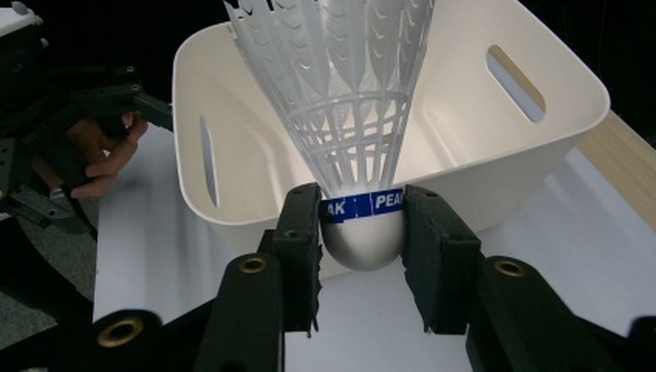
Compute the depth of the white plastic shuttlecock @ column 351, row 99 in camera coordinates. 0.086 m
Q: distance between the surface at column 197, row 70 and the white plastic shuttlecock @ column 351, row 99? 0.229 m
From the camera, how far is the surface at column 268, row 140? 0.370 m
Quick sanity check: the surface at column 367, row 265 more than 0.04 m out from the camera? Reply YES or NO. YES
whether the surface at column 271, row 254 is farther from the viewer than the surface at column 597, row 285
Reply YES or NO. NO
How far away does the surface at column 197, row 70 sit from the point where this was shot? 0.272 m
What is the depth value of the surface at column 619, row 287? 0.289 m
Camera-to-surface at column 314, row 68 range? 0.083 m
